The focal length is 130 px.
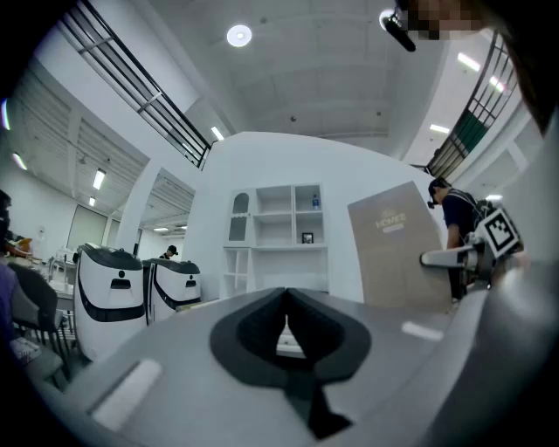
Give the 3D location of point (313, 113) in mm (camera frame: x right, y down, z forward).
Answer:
(1042, -3699, 3607)

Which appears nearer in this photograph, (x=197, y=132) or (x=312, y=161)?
(x=312, y=161)

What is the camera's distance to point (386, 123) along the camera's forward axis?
3.327 meters

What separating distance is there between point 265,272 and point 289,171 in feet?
4.540

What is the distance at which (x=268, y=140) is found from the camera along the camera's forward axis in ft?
7.273

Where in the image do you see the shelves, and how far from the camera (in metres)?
[280, 218], 1.413 metres

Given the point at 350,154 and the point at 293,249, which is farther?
the point at 350,154

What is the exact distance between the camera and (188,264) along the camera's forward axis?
1.369 metres

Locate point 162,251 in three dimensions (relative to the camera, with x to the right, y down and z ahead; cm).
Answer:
(-504.7, 119.0, 440.6)

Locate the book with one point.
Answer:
(396,245)

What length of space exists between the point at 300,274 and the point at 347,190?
113.2 cm

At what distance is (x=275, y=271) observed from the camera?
53.49 inches

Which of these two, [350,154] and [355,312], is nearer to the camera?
[355,312]

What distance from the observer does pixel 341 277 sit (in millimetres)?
1224

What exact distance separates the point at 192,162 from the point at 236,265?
7.312ft

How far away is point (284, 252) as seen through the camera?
4.626 ft

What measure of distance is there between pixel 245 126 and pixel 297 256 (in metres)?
4.757

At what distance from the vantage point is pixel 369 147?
3716 mm

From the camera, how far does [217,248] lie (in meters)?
1.694
